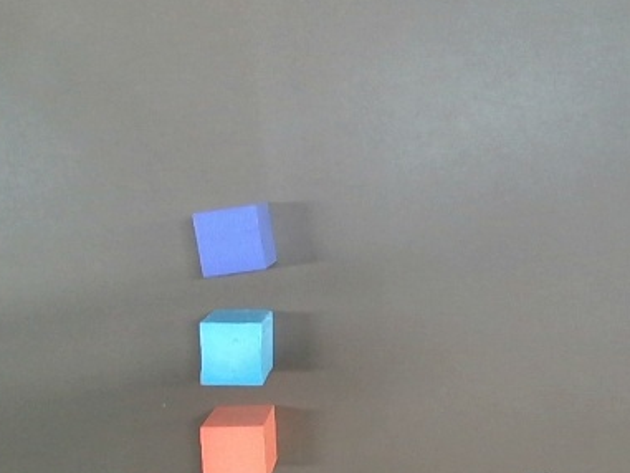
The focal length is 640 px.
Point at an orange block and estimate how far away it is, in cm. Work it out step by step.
Pixel: (237, 434)
Endpoints: (200, 445), (275, 445)
Size in pixels = 275 - 200 = 75 px
Physical size ≈ 7.2 cm
Depth = focal length × physical size / size in pixels = 640 × 7.2 / 75 = 61.4 cm
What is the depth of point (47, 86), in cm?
63.4
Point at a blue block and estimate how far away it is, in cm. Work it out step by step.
Pixel: (233, 237)
Endpoints: (230, 207), (239, 271)
Size in pixels = √((239 - 230)² + (271 - 207)²) = 65 px
Physical size ≈ 6.0 cm
Depth = focal length × physical size / size in pixels = 640 × 6.0 / 65 = 59.1 cm
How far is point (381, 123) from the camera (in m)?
0.63
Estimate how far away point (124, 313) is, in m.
0.67
